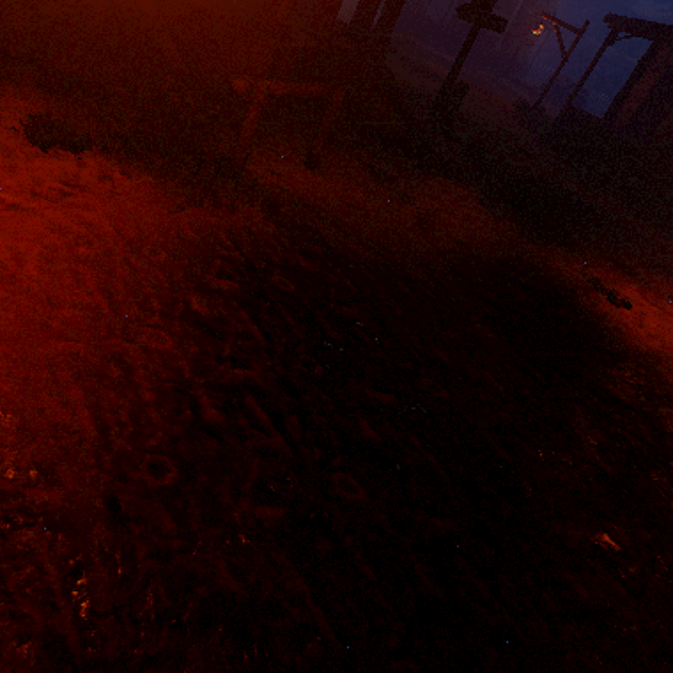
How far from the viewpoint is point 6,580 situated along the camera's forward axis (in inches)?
73.6

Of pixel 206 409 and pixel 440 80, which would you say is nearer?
pixel 206 409

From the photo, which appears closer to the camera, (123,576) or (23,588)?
(23,588)

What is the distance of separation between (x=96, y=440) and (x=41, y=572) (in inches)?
27.0

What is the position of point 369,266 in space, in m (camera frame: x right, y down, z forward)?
(0.28, -0.63, 5.39)

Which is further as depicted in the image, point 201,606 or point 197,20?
point 197,20

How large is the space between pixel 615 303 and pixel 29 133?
6.89 m

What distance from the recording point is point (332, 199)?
21.2ft

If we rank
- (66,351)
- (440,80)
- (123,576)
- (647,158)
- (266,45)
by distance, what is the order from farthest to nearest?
(440,80) → (647,158) → (266,45) → (66,351) → (123,576)

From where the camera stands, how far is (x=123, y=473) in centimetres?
244

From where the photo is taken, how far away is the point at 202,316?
3.67 m

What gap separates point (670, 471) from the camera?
15.1 ft

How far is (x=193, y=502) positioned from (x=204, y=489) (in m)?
0.10

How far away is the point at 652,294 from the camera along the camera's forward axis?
8783 mm

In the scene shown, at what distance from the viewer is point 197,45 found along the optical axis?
301 inches

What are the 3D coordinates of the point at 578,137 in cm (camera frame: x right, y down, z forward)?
(734, -602, 1854)

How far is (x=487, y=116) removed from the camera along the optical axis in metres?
18.2

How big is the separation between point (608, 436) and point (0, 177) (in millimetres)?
4998

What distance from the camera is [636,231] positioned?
12601 millimetres

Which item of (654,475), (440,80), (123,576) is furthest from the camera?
(440,80)

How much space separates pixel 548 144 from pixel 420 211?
13.0 m

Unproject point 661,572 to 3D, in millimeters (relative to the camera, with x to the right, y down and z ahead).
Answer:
(1969, 1458, 3496)

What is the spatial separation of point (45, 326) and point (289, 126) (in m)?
5.92
